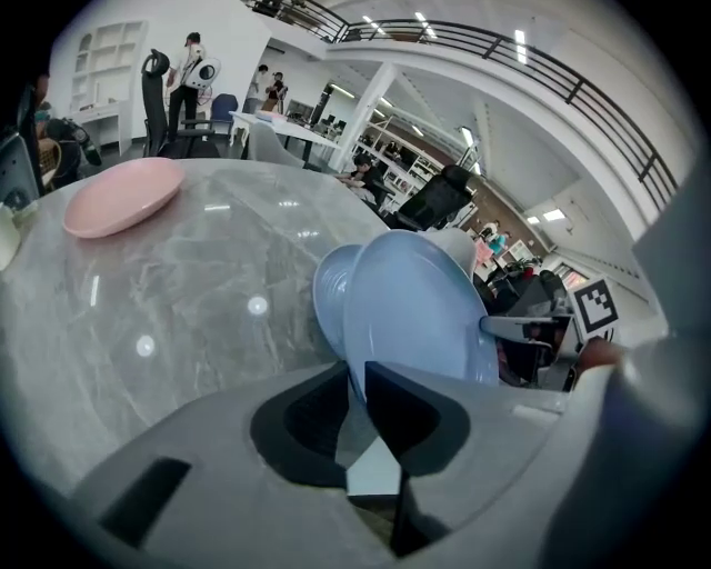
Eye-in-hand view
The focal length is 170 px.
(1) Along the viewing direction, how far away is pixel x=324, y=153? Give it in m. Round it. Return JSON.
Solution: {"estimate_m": 3.29}
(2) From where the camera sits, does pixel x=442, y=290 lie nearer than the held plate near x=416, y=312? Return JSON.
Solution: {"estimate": false}
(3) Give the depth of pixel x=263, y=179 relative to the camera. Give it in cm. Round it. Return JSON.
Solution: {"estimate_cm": 36}
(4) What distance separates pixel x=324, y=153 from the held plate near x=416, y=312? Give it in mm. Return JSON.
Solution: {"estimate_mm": 4350}
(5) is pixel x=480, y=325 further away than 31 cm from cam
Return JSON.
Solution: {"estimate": false}
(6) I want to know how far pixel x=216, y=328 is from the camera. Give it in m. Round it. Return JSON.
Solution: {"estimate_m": 0.15}
